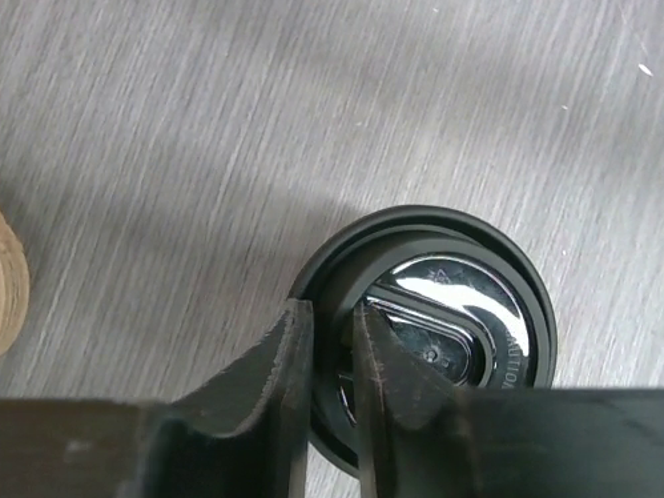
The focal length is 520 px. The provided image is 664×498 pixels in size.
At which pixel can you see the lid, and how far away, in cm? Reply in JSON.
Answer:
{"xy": [449, 314], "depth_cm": 14.8}

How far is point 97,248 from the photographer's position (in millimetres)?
233

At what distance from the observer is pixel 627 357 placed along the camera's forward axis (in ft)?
0.914

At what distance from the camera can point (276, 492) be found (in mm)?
64

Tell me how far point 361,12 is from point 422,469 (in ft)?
0.804

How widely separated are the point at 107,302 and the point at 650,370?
0.927ft

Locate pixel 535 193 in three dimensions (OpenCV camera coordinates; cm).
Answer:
(10.6, -2.9, 26.9)

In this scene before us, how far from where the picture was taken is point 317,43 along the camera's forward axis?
24.9 centimetres

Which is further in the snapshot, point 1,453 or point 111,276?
point 111,276

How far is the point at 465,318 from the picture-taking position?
149 millimetres

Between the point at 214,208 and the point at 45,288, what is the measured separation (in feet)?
0.265

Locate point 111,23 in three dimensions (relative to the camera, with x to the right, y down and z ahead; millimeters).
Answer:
(-98, -101, 234)

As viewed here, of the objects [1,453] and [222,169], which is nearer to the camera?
[1,453]

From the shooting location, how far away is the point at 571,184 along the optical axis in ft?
0.893

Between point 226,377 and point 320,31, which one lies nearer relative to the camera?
point 226,377

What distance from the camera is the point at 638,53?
27.9cm

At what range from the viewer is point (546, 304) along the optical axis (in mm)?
161
